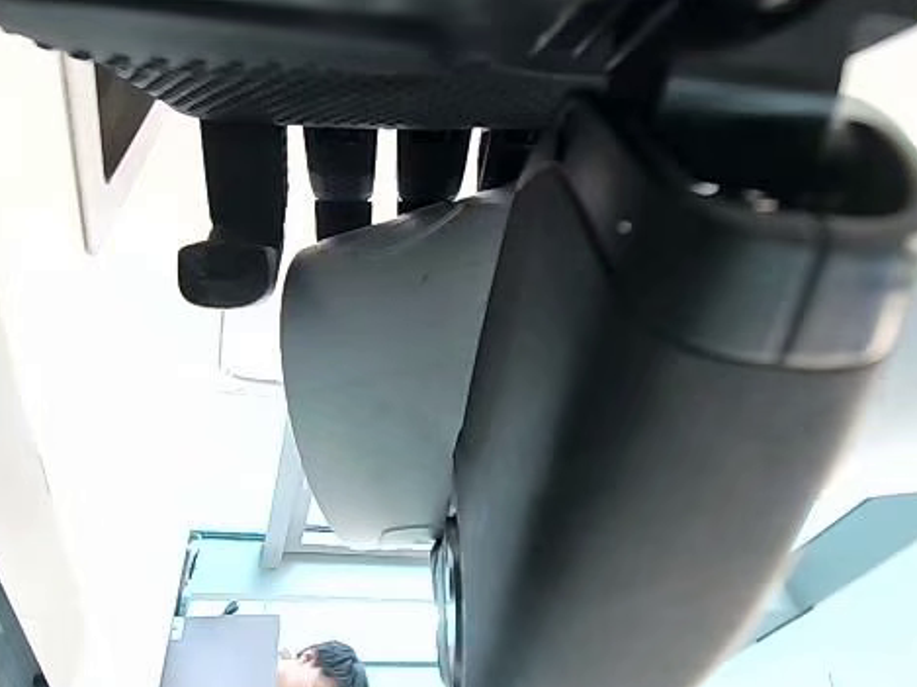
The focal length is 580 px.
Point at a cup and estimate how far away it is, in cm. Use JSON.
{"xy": [374, 368], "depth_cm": 10.5}
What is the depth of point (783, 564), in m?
0.055
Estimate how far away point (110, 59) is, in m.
0.060
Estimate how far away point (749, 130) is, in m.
0.046
